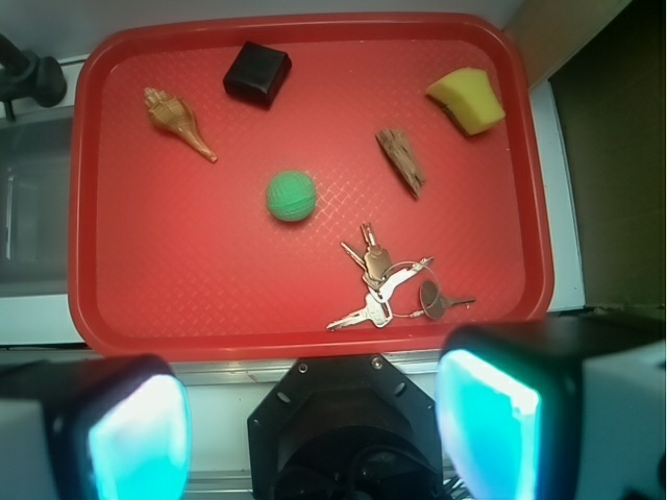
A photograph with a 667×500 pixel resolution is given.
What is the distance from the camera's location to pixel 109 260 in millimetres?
299

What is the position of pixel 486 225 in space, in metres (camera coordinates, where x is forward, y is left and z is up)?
(0.307, -0.153, 0.027)

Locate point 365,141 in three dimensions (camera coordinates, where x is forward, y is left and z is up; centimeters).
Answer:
(31.1, -4.4, 10.3)

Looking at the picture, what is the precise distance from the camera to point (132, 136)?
0.31 metres

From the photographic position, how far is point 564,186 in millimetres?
314

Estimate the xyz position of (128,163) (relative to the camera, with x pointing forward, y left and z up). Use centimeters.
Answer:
(30.7, 17.2, 8.4)

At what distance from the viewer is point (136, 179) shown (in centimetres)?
30.5

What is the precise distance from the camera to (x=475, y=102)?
301 mm

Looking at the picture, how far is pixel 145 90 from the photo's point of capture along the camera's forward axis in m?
0.30

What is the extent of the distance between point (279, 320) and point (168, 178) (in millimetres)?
161

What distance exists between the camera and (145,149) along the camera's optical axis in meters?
0.31

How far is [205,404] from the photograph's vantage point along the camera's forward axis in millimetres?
292

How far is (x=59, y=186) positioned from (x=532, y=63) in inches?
18.20

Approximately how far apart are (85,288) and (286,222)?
183 millimetres

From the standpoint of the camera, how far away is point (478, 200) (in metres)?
0.31

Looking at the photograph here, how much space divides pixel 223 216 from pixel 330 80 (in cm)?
16.0

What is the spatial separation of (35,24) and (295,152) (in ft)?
0.94

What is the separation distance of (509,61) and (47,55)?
47.0 cm
